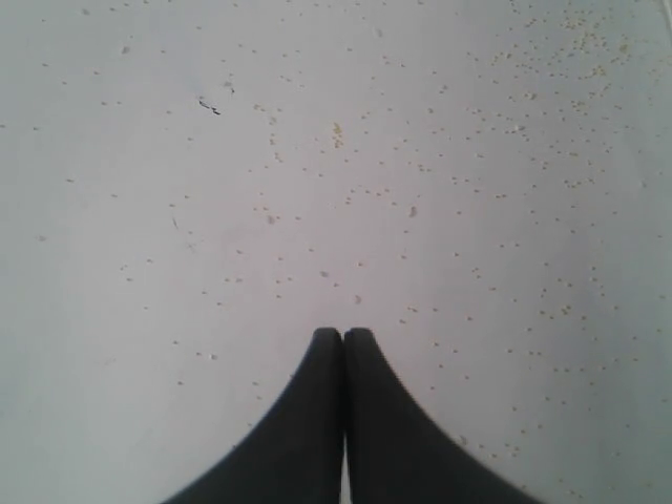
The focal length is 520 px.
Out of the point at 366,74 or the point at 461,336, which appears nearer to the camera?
the point at 461,336

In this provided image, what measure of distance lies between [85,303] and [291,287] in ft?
0.355

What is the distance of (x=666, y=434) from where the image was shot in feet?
0.926

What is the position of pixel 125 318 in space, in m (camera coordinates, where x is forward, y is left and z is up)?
(0.275, 0.110, -0.048)

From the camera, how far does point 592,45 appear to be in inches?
12.55

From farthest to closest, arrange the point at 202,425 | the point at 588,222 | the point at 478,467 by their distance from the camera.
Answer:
the point at 588,222 → the point at 202,425 → the point at 478,467

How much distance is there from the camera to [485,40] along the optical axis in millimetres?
315

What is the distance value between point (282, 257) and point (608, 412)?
0.195 m

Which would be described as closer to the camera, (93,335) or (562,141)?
(93,335)

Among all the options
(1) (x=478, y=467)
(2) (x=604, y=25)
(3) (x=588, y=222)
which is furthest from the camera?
(2) (x=604, y=25)

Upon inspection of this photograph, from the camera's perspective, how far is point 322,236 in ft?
0.947

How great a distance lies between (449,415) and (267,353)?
0.337 ft

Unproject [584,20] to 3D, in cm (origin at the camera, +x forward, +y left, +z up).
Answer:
(32.1, -15.4, 12.8)

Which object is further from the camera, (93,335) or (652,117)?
(652,117)

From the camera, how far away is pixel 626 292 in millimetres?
294

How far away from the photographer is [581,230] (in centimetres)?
29.8

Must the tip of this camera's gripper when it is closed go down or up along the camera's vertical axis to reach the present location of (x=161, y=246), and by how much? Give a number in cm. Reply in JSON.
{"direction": "up", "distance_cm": 2.2}

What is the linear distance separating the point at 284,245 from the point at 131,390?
0.355ft

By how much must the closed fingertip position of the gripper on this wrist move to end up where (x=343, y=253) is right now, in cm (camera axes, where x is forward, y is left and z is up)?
(16.8, -0.4, 1.8)

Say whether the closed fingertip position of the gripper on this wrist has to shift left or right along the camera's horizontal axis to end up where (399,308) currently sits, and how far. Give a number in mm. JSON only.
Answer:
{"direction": "right", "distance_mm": 34}

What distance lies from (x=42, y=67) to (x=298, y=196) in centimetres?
16.3

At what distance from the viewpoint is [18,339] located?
0.270m

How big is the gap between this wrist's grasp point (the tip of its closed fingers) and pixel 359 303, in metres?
0.165

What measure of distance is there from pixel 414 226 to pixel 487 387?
0.314ft

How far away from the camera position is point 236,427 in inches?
10.62

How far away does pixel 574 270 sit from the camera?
0.294 meters

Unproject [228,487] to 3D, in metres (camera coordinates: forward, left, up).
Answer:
(0.061, 0.012, -0.030)
